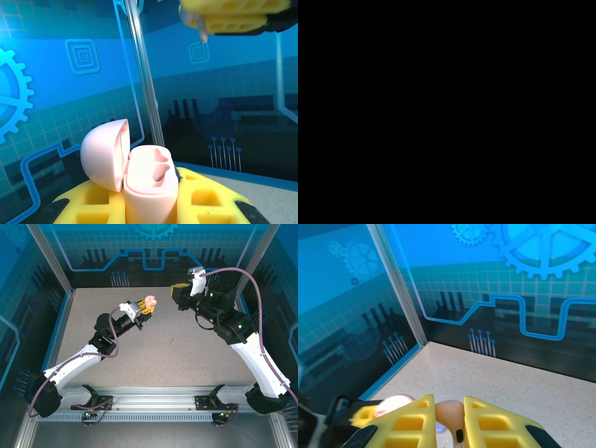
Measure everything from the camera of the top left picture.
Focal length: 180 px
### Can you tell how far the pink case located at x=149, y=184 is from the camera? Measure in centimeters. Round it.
That's 7 cm.

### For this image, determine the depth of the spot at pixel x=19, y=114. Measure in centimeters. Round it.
The spot at pixel x=19, y=114 sits about 47 cm away.

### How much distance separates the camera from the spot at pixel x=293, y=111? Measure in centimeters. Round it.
It's about 56 cm away.

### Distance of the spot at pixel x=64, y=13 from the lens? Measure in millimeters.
573 mm.

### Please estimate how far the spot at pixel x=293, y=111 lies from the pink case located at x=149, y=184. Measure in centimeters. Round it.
approx 67 cm

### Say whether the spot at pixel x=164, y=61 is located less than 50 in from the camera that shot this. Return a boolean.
True

